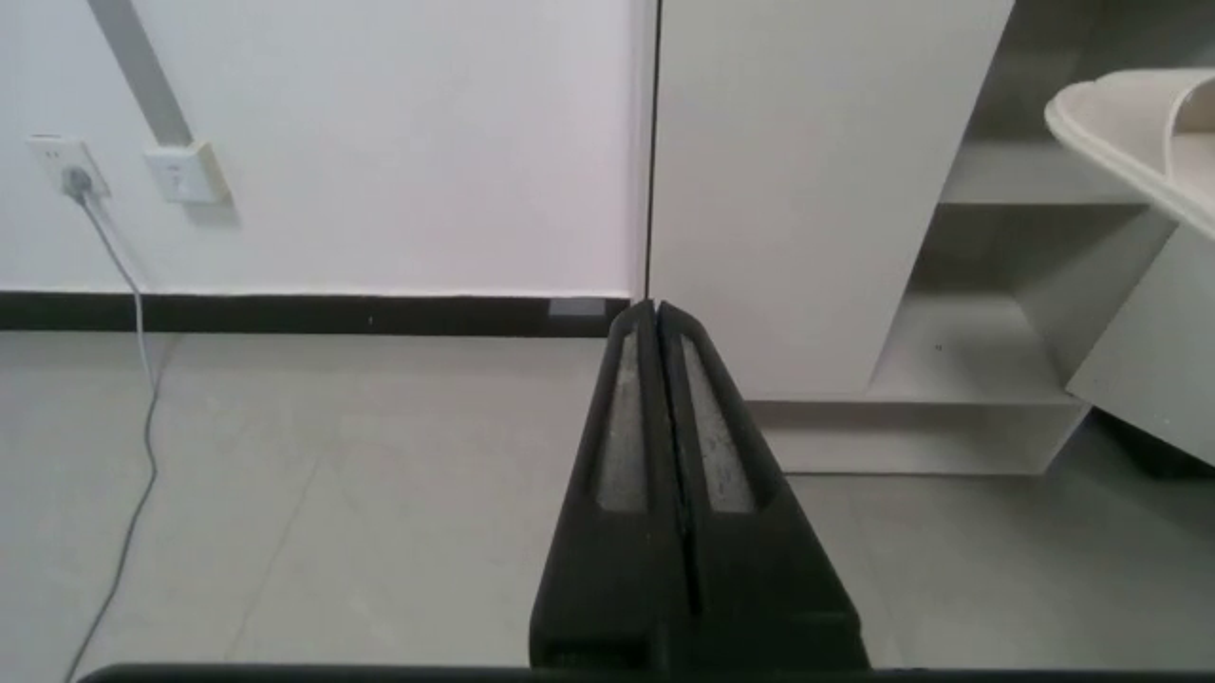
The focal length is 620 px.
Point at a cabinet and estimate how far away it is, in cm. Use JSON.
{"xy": [817, 171], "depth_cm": 51.5}
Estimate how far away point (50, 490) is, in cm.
77.2
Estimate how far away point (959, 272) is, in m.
0.84
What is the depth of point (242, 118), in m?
0.77
